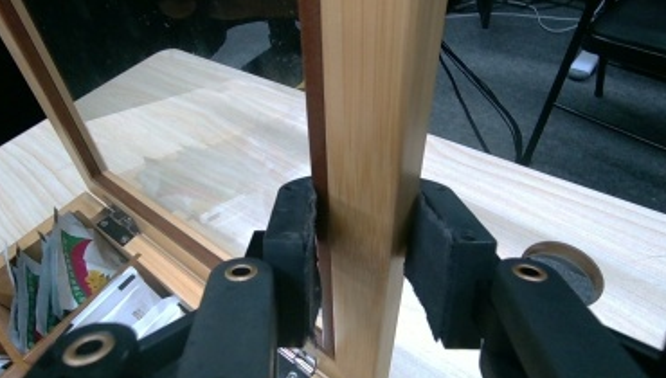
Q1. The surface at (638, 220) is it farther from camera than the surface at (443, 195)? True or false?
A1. True

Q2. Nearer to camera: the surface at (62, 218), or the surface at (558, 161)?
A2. The surface at (62, 218)

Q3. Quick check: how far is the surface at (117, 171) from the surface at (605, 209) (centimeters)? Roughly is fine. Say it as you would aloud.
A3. Thirty-four centimetres

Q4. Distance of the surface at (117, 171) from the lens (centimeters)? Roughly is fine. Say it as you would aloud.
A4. Twenty-three centimetres

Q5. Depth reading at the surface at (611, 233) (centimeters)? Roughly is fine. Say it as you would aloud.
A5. Twenty-eight centimetres

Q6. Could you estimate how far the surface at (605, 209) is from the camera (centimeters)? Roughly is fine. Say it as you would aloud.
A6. Twenty-nine centimetres

